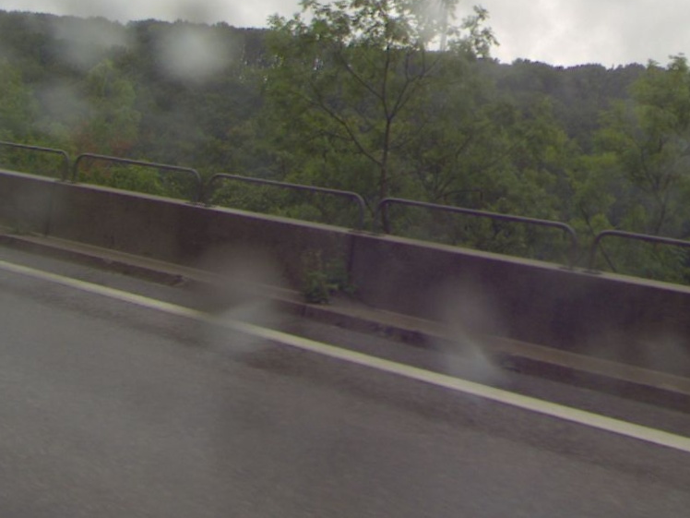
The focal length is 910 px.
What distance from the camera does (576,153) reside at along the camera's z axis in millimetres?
18094

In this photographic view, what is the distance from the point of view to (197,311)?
892 centimetres

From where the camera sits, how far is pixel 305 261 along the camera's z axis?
953cm

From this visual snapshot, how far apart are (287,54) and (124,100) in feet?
72.0

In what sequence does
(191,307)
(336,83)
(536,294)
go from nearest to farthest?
(536,294)
(191,307)
(336,83)

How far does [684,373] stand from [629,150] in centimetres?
978

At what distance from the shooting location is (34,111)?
93.8 ft

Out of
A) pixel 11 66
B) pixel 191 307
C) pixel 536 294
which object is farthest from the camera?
pixel 11 66

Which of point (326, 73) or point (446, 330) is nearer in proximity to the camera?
point (446, 330)

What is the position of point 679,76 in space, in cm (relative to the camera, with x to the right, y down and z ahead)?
(633, -331, 1644)

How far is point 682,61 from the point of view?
16.1 m

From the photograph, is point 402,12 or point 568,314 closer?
point 568,314

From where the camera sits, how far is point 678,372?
7.47m

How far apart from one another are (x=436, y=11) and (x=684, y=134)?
5225 mm

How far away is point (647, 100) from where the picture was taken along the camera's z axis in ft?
54.6

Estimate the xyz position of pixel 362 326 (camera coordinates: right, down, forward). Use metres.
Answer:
(0.18, 0.60, 8.67)

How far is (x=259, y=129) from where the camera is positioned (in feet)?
53.7

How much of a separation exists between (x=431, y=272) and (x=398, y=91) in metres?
7.27

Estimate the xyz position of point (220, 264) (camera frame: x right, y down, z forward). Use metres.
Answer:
(-1.39, 0.05, 10.79)

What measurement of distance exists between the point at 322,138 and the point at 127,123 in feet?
58.4

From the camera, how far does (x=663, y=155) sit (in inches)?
655

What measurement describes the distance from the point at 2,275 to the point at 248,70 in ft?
26.0
